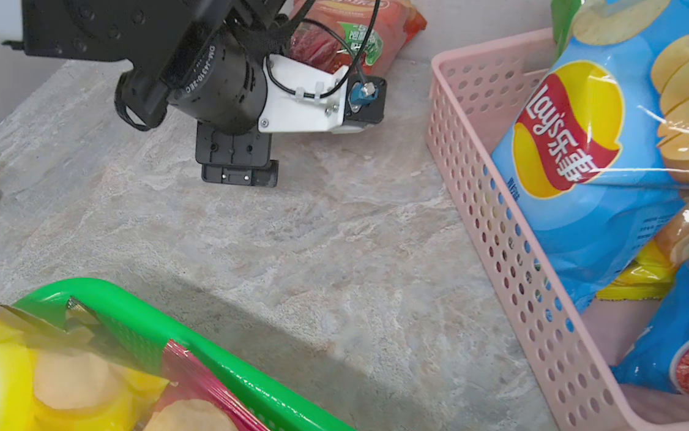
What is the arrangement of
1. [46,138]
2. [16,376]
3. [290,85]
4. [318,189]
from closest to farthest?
[16,376] < [290,85] < [318,189] < [46,138]

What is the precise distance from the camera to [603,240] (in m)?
0.32

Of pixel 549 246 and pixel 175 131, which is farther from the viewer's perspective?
pixel 175 131

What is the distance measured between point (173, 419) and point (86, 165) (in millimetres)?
427

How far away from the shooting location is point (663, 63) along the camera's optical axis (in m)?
0.27

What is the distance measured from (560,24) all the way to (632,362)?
0.837 ft

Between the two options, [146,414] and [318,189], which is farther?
[318,189]

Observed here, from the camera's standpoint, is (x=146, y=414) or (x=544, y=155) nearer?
(x=146, y=414)

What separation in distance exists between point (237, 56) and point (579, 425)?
0.32 metres

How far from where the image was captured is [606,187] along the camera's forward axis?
294mm

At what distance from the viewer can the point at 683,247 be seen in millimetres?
342

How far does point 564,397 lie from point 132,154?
1.647 ft

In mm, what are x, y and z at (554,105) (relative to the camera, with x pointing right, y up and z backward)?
(127, 62, -315)

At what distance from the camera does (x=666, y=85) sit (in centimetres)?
27.0

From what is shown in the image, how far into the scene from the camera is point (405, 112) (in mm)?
537

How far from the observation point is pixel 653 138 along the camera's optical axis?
10.80 inches

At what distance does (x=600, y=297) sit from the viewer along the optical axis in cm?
38.3

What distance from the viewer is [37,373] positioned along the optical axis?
163 millimetres

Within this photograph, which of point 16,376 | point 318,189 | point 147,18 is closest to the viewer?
point 16,376

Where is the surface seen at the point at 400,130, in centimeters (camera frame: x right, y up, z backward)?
(5.5, 8.6, -51.7)

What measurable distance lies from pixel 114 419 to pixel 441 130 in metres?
0.39

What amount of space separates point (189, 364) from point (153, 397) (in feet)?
0.11

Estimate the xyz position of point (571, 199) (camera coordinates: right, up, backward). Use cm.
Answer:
(13.6, 0.6, -30.4)
